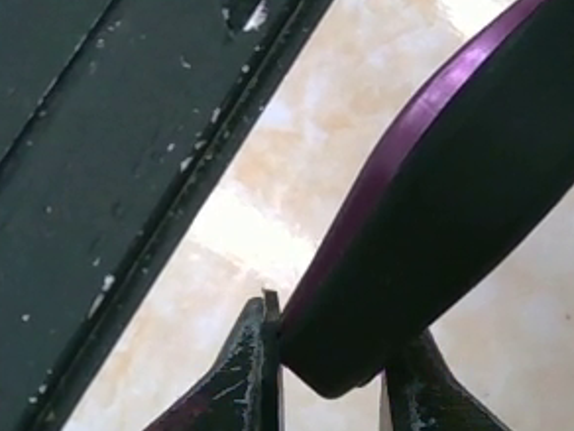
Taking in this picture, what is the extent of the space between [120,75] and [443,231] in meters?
0.262

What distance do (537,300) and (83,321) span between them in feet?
0.579

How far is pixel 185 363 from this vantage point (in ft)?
1.083

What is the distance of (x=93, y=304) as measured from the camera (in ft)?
1.093

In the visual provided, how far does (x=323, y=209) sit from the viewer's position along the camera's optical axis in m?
0.340

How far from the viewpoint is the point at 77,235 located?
33.7 cm

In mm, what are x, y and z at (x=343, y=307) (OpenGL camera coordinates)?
(8, -12, -114)

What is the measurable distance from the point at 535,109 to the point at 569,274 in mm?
245

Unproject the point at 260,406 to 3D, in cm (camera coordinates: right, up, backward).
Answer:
(-0.3, -2.2, -10.1)

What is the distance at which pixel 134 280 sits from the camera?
13.22 inches

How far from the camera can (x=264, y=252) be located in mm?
337

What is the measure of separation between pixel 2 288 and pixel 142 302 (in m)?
0.052

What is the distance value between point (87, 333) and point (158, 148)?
7.7 cm

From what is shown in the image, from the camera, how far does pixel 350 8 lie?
0.355 m

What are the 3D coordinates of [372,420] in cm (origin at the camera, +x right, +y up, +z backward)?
(3.3, -7.8, -32.4)

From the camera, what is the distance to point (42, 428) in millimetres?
326

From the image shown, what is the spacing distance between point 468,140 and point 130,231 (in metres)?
0.247

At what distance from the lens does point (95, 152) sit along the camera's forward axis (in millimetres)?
343
